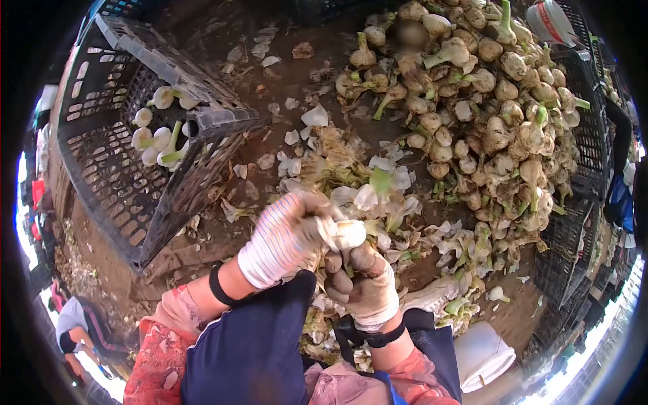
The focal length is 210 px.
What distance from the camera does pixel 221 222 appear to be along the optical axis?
50.1 cm

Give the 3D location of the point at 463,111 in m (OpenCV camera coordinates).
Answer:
(0.266, -0.197, 0.329)

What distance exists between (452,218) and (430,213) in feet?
0.243

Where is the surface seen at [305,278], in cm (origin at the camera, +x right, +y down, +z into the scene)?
(-4.9, 12.5, 35.1)

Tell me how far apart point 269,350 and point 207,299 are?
4.92 inches

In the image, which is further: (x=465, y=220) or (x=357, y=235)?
(x=465, y=220)

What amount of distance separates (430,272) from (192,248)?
715mm

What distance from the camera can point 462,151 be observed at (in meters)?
0.363

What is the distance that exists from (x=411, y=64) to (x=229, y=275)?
43.5 cm

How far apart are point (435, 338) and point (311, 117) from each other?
1.941 feet

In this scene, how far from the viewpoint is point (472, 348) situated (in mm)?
542

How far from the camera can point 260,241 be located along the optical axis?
0.228 meters

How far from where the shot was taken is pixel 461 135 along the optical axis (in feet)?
1.220

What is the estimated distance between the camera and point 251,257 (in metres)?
0.239

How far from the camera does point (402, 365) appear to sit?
260 mm

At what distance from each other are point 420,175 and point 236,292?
43.7 cm

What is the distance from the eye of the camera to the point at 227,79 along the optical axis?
1.166ft

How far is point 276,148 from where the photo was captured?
17.00 inches

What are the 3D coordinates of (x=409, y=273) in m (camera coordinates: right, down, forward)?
(0.217, 0.186, 0.541)
